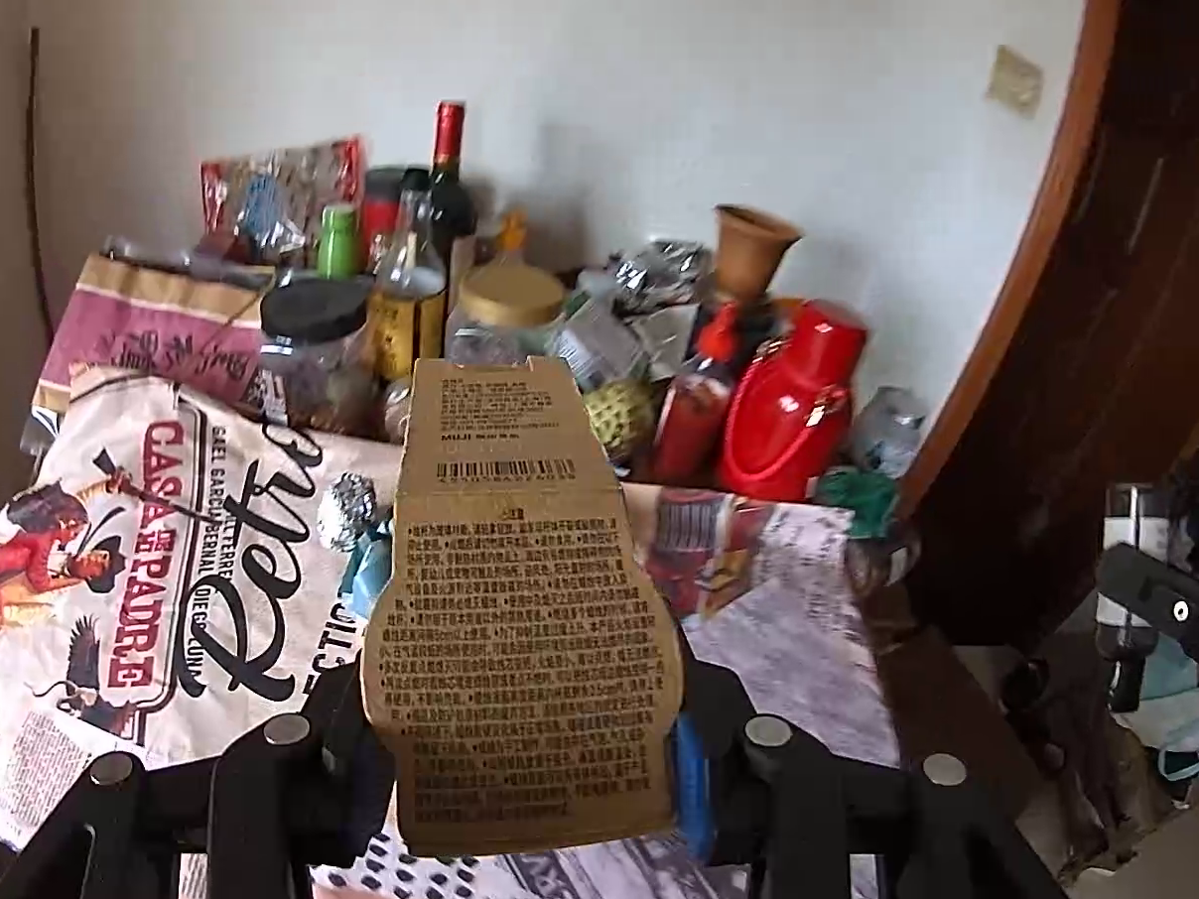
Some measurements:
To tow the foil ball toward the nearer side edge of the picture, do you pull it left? yes
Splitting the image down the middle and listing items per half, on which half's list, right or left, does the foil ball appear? left
